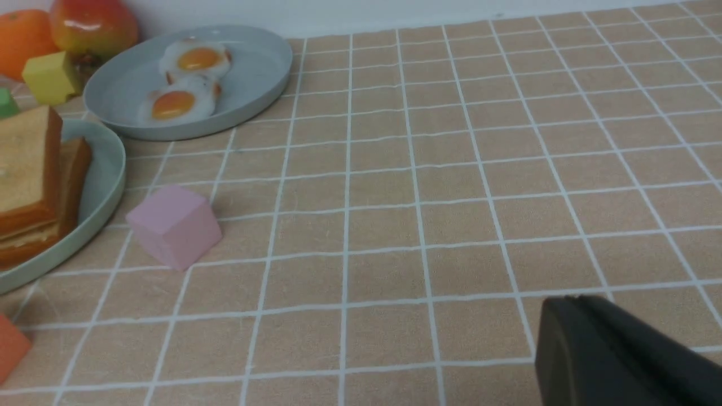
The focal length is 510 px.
If the orange block at (16, 344) stays put and the lilac block at (171, 220) is nudged so they separate, which way is the lilac block at (171, 220) nudged, right or left, as the camera sees it? Format: JSON -> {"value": "right"}
Two claims: the lilac block at (171, 220) is to the left of the orange block at (16, 344), or the lilac block at (171, 220) is to the right of the orange block at (16, 344), from the camera's view. Which direction appears in the false claim: left or right? Format: JSON -> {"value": "left"}
Which vertical rule-of-thirds line is the plate at (124, 80) nearer to: right or left? Format: JSON -> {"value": "left"}
